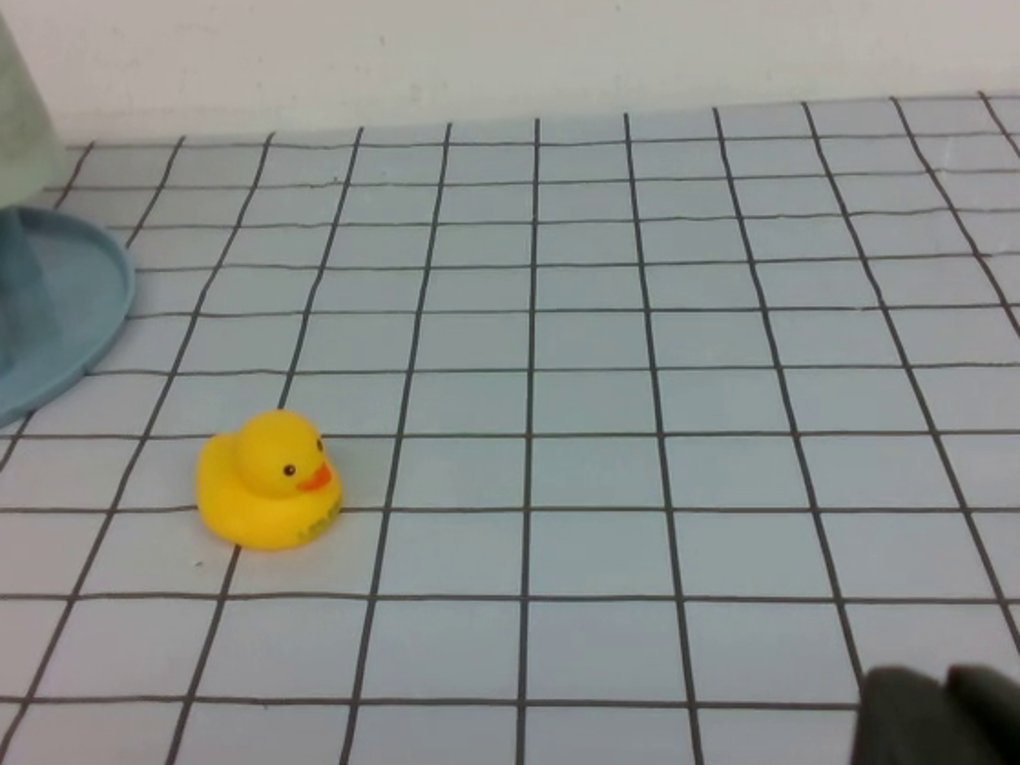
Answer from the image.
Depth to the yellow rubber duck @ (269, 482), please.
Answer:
Estimated at 295 mm.
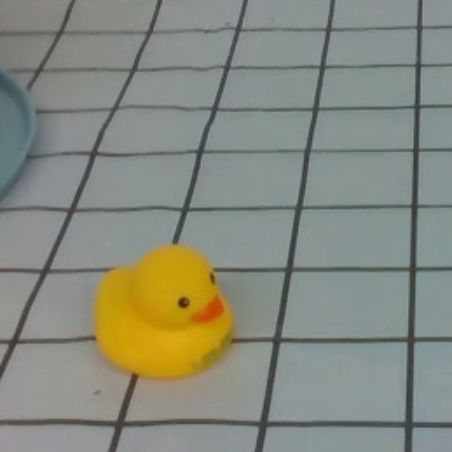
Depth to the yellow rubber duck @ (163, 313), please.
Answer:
Estimated at 294 mm.
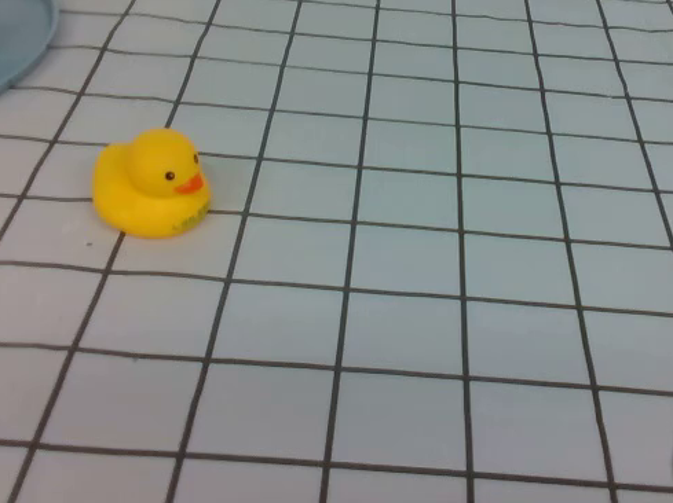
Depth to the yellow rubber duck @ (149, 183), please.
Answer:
Estimated at 282 mm.
